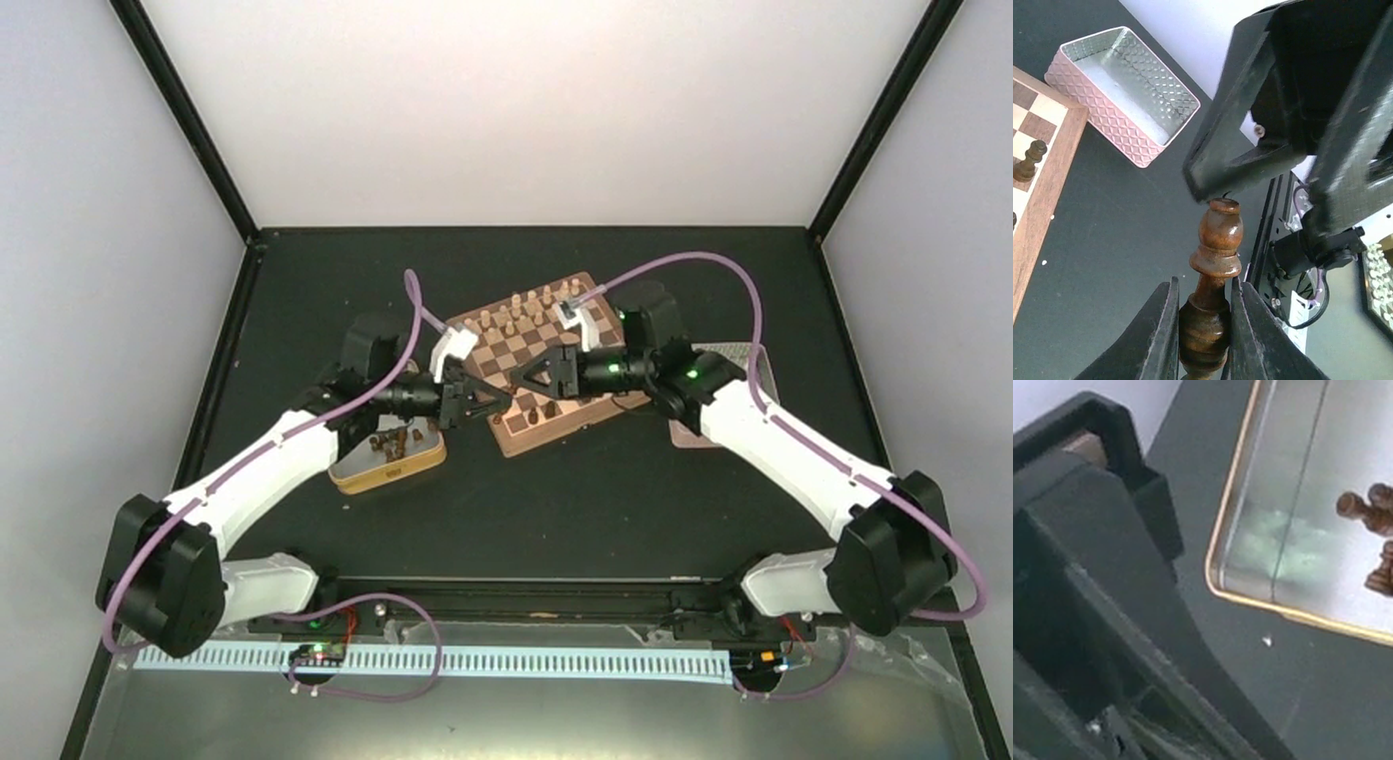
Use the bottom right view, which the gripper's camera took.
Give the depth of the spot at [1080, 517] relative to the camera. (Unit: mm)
The depth of the spot at [1080, 517] is 150 mm.
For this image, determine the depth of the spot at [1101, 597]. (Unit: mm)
The spot at [1101, 597] is at a depth of 140 mm.
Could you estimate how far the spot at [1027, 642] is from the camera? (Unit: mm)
The spot at [1027, 642] appears at a camera distance of 163 mm.
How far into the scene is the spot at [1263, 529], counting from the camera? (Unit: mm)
The estimated depth of the spot at [1263, 529] from the camera is 461 mm.
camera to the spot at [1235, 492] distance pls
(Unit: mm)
The spot at [1235, 492] has a depth from the camera of 444 mm.
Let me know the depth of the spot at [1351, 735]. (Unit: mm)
In camera coordinates, the spot at [1351, 735] has a depth of 399 mm.
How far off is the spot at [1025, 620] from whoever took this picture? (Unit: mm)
In camera coordinates, the spot at [1025, 620] has a depth of 160 mm.
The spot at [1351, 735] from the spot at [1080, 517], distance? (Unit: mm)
Taking depth into account, the spot at [1351, 735] and the spot at [1080, 517] are 286 mm apart.
